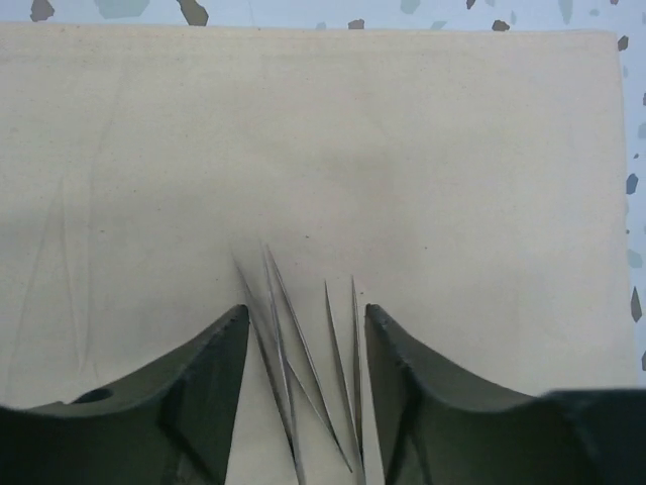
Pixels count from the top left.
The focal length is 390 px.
Input: I want the one farther from the camera, the tweezers at (310,362) or the surface at (151,152). Use a full sentence.
Output: Between the tweezers at (310,362) and the surface at (151,152), the one lying at greater depth is the tweezers at (310,362).
Input: I want the one farther from the camera, the surface at (233,104) or the cloth at (404,152). Use a full sentence.
Output: Between the surface at (233,104) and the cloth at (404,152), the one lying at greater depth is the cloth at (404,152).
Input: I want the one farther from the camera, the surface at (332,377) or the surface at (100,156). Use a full sentence.
Output: Between the surface at (332,377) and the surface at (100,156), the one lying at greater depth is the surface at (332,377).
Input: I want the one farther from the camera, the surface at (368,156) or the surface at (98,115). Use a full sentence.
Output: Between the surface at (368,156) and the surface at (98,115), the one lying at greater depth is the surface at (368,156).
Input: At what distance from the camera does the surface at (178,226) appear (m)? Use a full sentence.
Output: The estimated depth of the surface at (178,226) from the camera is 0.188 metres.
